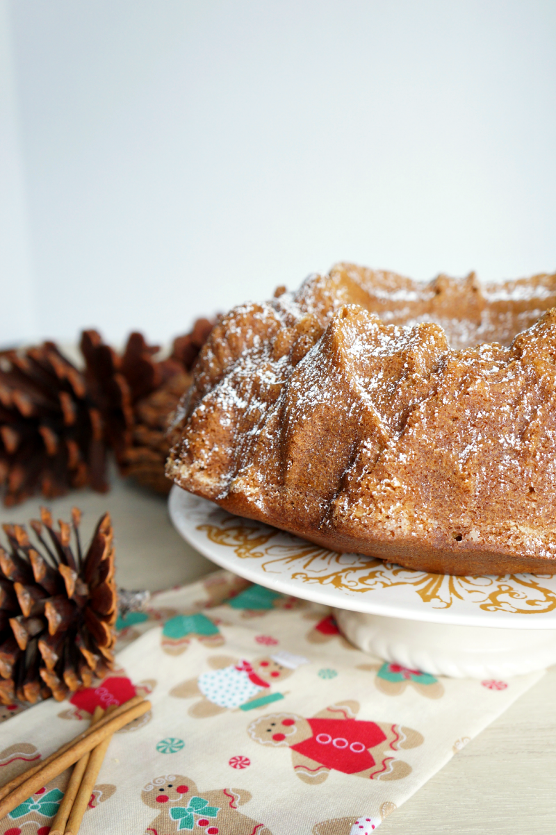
What is the real-world size of the pine cone at 157,402 at its longest? Roughly is fine.
Answer: Approx. 9 centimetres.
